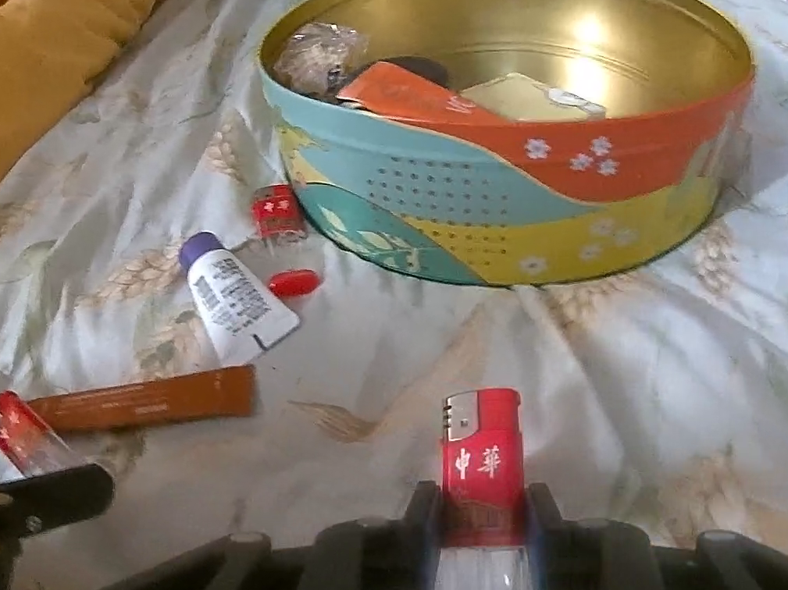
Input: From where this photo was taken, how far away is the red lighter located at (484, 472)? Reply in plain English.
Output: Looks like 144 millimetres.
Input: How wide is the red lighter located at (484, 472) from the gripper's point of view? Reply in plain English.
Output: Something like 20 millimetres.
Input: So how far away from us is the white tube in this picture? Reply in plain English.
Output: About 238 millimetres from the camera.
